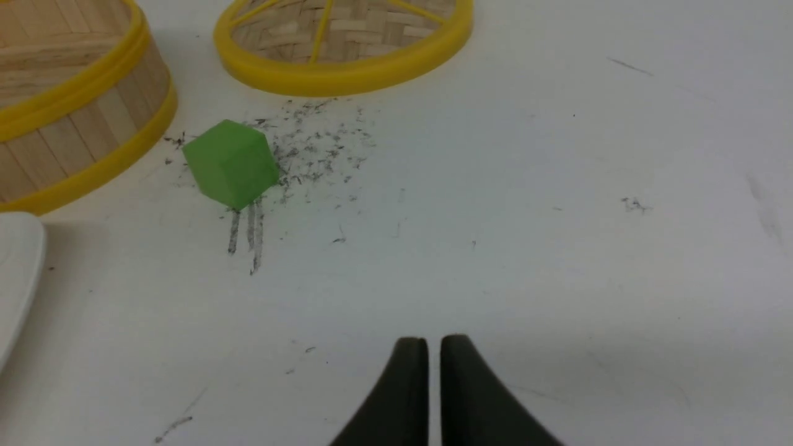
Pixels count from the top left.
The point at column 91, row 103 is 0.05 m above the table.
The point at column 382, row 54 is 0.02 m above the table.
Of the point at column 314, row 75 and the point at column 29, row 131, the point at column 29, row 131 is higher.
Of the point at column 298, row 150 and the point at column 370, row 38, the point at column 298, row 150 is lower.
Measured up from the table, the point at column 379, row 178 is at 0.00 m.
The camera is 0.21 m above the table.
